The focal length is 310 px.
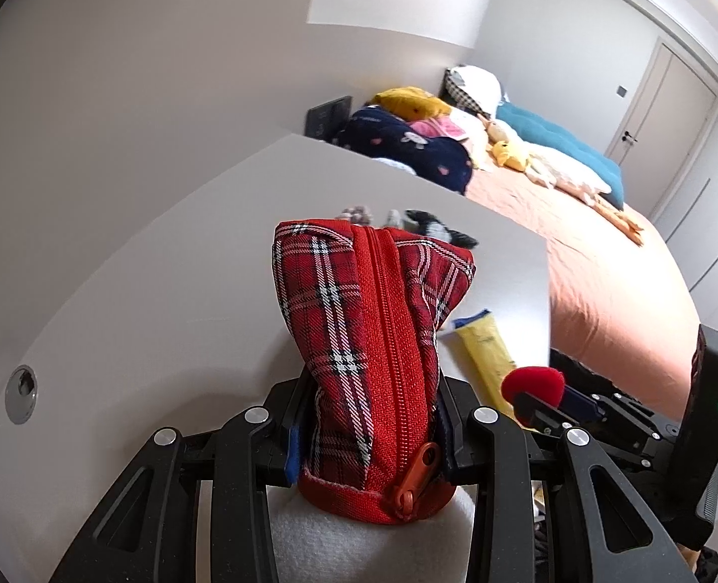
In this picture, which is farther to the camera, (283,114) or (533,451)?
(283,114)

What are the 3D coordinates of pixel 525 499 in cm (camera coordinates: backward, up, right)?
(-4.7, -4.4, 3.4)

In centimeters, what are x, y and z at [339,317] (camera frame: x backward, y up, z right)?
(-8.8, -0.7, -0.6)

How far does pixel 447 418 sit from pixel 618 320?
1.136 meters

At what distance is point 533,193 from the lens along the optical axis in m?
1.190

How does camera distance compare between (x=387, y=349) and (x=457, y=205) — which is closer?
(x=387, y=349)

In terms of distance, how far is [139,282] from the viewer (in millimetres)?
267

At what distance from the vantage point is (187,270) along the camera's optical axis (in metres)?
0.290

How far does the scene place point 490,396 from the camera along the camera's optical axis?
253 mm

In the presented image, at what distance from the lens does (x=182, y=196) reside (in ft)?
1.171

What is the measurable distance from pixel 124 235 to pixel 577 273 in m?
1.218

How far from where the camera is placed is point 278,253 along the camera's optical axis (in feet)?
0.311

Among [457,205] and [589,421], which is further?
[457,205]

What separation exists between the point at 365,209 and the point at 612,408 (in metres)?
0.330

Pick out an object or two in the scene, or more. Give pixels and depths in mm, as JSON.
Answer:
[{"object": "red plaid zip jacket", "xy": [372, 340], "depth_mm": 87}]

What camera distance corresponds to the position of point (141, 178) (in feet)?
0.907

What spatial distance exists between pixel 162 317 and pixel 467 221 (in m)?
0.406

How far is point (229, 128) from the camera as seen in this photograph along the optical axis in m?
0.371
